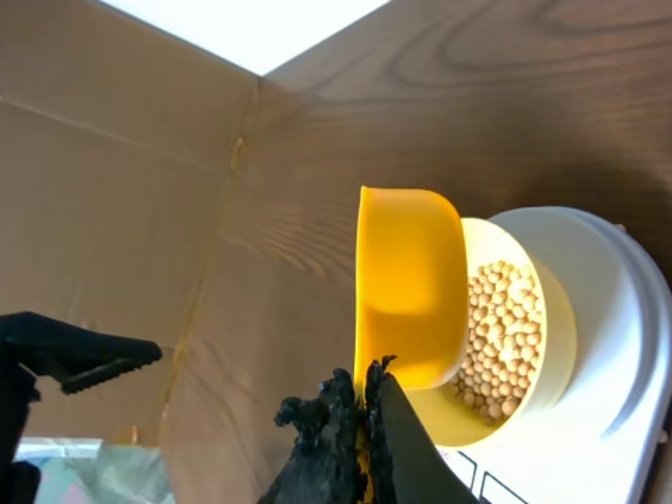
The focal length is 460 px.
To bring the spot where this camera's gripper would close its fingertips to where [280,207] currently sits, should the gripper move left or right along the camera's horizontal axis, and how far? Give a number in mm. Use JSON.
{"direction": "left", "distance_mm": 85}

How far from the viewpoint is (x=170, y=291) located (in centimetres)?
93.3

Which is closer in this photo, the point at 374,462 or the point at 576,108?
the point at 374,462

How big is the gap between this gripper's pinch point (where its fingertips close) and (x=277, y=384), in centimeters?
48.6

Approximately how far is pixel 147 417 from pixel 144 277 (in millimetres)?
295

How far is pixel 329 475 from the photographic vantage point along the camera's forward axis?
63 mm

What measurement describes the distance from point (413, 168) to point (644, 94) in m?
0.204

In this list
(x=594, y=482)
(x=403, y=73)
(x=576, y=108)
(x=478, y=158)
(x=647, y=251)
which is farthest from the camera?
(x=403, y=73)

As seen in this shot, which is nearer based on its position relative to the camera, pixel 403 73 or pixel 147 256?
pixel 403 73

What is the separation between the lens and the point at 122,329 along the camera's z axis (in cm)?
90.0

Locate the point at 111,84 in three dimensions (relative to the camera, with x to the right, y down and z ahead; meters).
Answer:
(-0.414, -0.309, 0.841)

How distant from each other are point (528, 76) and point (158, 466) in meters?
1.010

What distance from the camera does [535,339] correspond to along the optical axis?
0.232m

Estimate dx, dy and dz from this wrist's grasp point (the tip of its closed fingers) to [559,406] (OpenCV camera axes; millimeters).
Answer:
(109, 42, 127)

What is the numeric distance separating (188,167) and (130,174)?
0.108 meters

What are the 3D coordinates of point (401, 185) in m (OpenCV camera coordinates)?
(0.064, -0.065, 0.442)

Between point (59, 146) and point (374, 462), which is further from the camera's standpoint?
point (59, 146)

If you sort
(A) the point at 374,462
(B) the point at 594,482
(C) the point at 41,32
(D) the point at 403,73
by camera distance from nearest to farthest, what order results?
(A) the point at 374,462
(B) the point at 594,482
(D) the point at 403,73
(C) the point at 41,32

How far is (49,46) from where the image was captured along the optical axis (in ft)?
2.597

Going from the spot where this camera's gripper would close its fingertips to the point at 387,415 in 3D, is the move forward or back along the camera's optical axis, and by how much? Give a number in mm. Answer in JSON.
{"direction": "back", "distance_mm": 21}

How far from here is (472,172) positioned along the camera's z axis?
36.4 cm

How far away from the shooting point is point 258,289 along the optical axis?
68.4 centimetres

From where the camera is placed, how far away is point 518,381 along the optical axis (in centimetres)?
23.5

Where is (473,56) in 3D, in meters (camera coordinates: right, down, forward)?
(0.123, -0.173, 0.397)

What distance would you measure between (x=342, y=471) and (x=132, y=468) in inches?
41.84

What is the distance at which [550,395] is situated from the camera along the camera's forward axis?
0.207 meters

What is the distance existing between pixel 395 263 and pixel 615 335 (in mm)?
142
